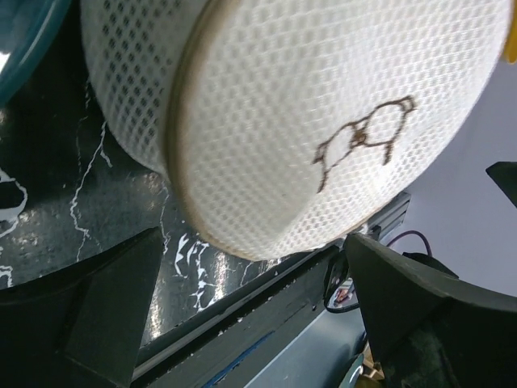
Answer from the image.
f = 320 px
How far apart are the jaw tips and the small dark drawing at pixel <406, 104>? approx. 8.9 cm
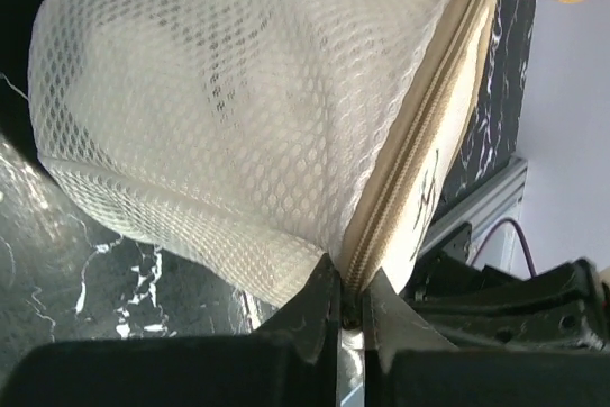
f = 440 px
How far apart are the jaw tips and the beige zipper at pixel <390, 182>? approx. 4.7 cm
